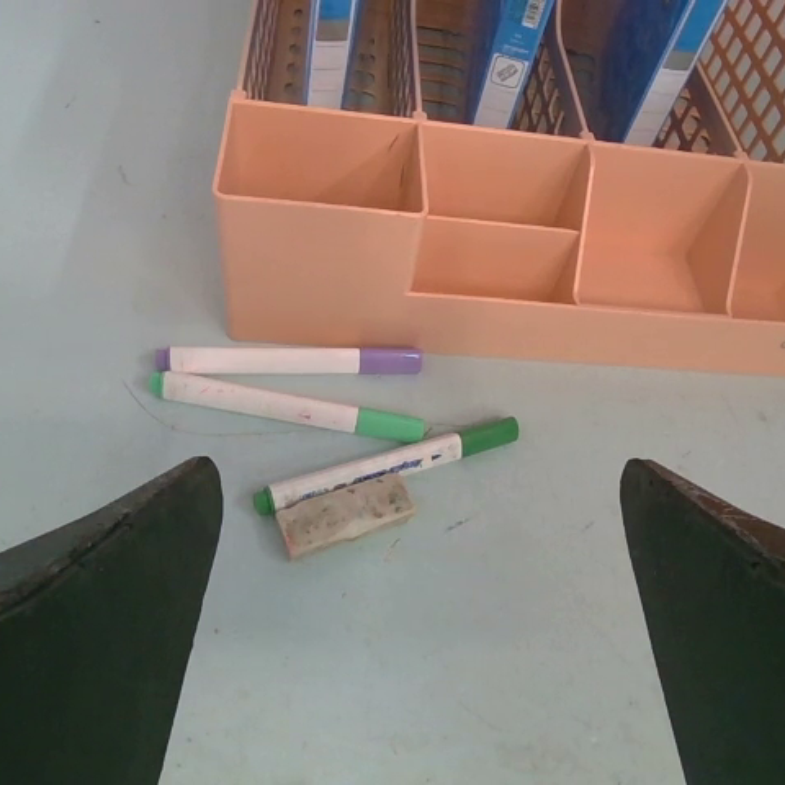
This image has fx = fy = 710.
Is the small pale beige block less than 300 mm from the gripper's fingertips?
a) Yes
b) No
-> a
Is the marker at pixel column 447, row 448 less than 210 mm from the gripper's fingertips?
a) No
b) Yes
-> b
